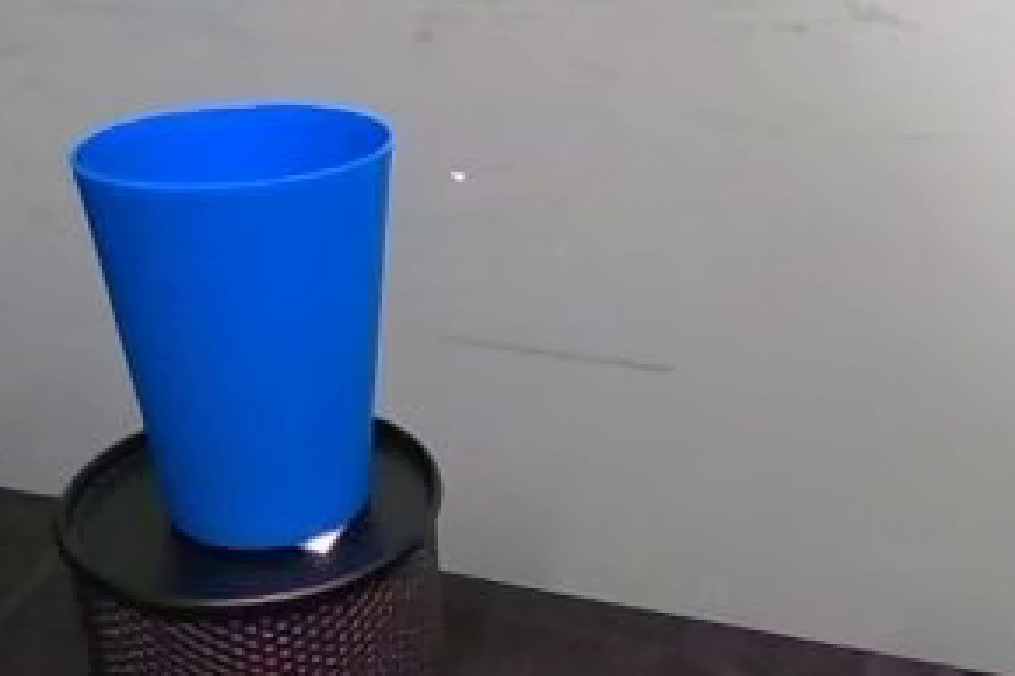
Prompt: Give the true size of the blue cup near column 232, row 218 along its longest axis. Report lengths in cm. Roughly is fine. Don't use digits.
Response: Ten centimetres.

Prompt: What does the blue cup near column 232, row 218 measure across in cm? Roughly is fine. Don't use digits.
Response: Five centimetres.

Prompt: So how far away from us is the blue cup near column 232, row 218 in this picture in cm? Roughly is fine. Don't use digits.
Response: Twenty-five centimetres.

